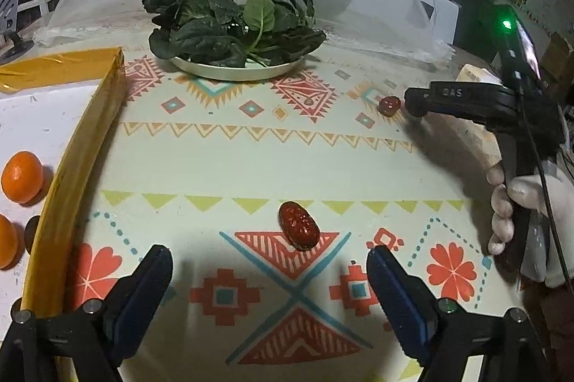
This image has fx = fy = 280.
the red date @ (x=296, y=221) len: 3 cm
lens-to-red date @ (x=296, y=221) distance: 16 cm
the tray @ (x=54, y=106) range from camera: 20 cm
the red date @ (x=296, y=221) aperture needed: 2 cm
